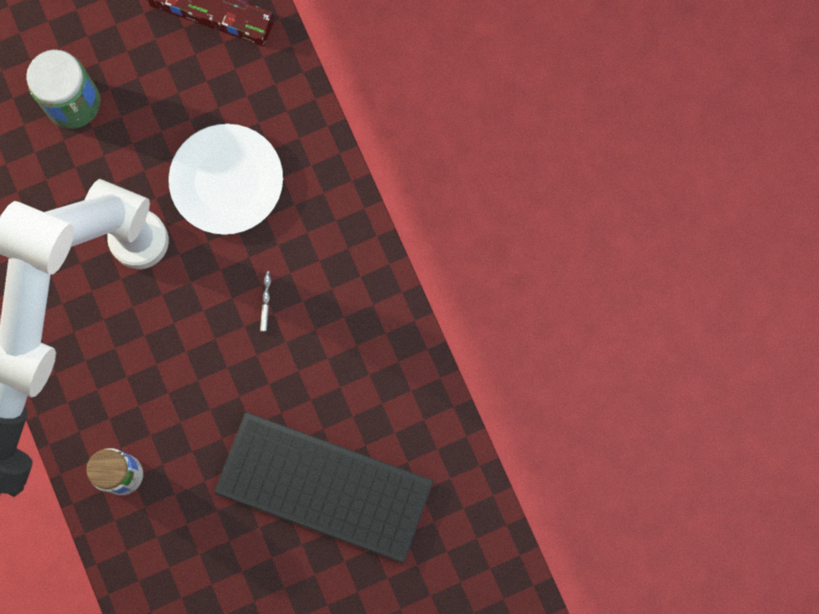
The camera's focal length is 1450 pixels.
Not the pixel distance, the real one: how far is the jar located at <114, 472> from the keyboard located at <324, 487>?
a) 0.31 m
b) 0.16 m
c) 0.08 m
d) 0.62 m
a
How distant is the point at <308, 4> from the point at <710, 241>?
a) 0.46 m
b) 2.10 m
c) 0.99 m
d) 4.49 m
c
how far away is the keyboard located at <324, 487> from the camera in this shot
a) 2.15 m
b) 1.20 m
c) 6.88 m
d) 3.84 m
a
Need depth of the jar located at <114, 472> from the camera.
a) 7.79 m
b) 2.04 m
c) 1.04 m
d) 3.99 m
b
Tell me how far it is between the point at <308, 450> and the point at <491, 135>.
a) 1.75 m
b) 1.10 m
b
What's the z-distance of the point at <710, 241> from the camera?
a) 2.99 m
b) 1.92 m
a
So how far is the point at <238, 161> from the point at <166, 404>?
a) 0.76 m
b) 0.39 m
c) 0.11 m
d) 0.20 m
b
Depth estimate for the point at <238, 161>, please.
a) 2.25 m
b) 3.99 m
a
